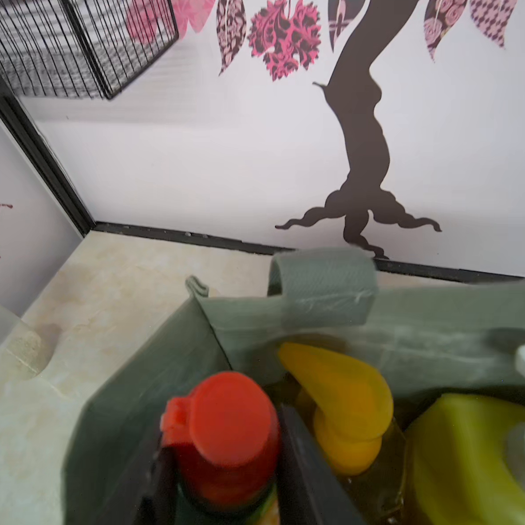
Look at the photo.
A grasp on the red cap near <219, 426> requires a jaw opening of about 2.8 centimeters.
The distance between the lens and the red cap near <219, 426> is 7.4 centimeters.
